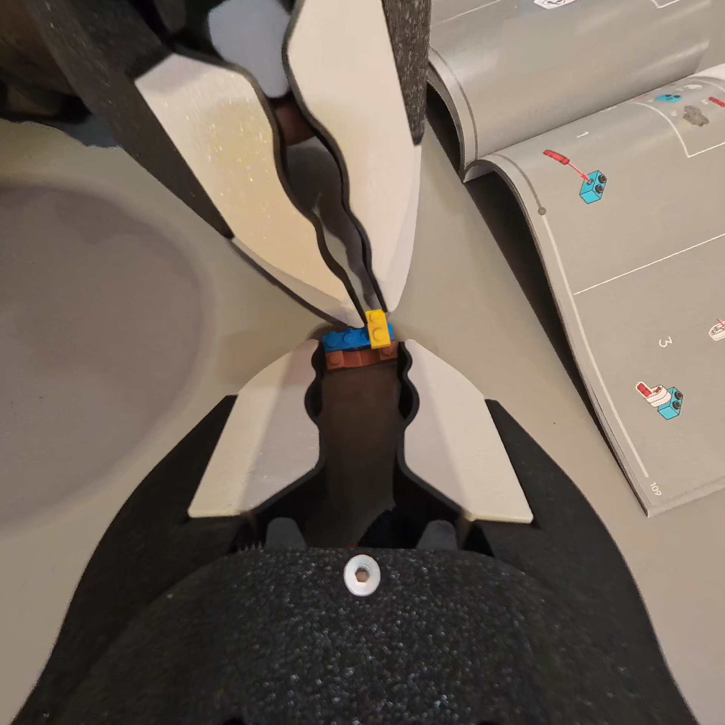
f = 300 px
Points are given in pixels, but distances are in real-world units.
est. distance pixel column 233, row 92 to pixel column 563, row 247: 130 millimeters.
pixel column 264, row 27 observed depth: 88 millimeters.
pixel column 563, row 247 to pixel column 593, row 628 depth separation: 80 millimeters.
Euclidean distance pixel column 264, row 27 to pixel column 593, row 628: 158 millimeters.
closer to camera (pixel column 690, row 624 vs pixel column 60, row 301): Pixel column 690, row 624.
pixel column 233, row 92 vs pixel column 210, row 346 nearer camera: Pixel column 233, row 92.
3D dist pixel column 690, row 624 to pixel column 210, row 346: 235 millimeters.
